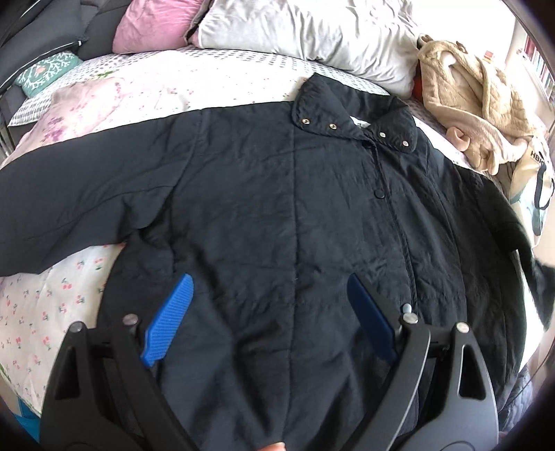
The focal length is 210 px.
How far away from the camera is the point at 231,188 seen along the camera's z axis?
21.5cm

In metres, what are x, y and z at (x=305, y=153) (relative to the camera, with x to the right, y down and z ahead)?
(0.047, -0.090, 0.272)

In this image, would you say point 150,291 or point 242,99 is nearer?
point 150,291

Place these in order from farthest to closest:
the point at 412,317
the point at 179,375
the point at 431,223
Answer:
1. the point at 431,223
2. the point at 179,375
3. the point at 412,317

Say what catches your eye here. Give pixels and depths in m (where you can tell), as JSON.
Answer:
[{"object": "teal cushion", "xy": [41, 70]}, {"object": "pink pillow", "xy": [156, 24]}, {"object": "grey pillow", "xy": [301, 31]}, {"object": "bed", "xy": [45, 305]}, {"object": "black jacket", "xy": [295, 226], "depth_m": 0.205}]

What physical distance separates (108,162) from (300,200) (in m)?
0.24

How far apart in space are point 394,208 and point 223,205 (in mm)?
216

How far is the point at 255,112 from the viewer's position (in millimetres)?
302

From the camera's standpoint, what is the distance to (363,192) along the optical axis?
10.05 inches

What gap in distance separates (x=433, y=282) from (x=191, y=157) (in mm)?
325

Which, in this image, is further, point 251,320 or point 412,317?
point 251,320

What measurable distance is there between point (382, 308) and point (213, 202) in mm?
170

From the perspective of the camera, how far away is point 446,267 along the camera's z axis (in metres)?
0.21

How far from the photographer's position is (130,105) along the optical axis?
0.29 metres

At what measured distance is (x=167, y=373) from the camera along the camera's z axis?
113mm

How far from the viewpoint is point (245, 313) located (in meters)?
0.15

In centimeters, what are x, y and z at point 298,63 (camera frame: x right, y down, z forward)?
(8.3, -46.1, 49.8)

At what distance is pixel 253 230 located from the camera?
193mm
